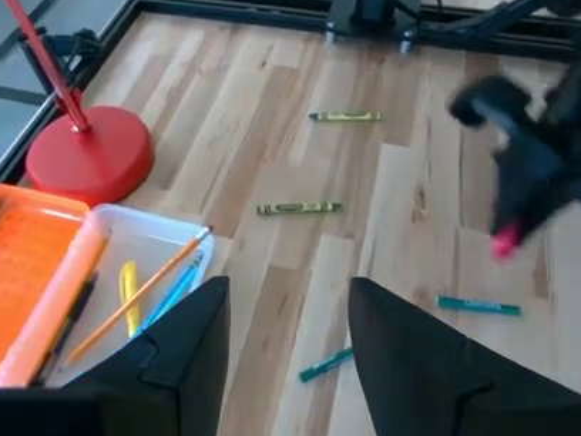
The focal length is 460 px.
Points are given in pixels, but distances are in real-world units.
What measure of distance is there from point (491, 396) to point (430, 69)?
0.648m

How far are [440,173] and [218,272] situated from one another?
0.276m

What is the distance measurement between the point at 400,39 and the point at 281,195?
317mm

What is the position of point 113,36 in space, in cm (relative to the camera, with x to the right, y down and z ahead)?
(-26.4, -27.0, 66.6)

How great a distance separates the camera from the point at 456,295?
1.482 ft

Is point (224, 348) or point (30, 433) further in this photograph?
point (224, 348)

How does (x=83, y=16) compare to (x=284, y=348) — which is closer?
(x=284, y=348)

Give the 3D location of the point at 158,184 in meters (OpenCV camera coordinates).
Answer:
(-0.153, -0.039, 0.524)

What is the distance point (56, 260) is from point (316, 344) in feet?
0.910

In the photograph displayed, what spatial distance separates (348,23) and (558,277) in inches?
16.78

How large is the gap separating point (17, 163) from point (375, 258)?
16.71 inches

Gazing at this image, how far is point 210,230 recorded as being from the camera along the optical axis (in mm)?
451

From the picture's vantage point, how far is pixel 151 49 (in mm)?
668

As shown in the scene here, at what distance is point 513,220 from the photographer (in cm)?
38.1

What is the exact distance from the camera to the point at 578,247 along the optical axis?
0.485 m

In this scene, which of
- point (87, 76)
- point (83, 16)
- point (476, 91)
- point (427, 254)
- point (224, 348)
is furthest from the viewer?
point (83, 16)

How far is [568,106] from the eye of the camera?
1.227ft

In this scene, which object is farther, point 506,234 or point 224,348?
point 506,234

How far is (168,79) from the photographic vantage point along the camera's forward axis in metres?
0.630

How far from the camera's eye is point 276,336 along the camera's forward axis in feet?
1.390

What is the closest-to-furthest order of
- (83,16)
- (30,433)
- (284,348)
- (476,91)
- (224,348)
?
(30,433) < (224,348) < (476,91) < (284,348) < (83,16)

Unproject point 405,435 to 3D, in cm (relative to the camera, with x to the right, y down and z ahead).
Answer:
(1.9, 3.7, 7.9)

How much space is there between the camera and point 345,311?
0.439 metres
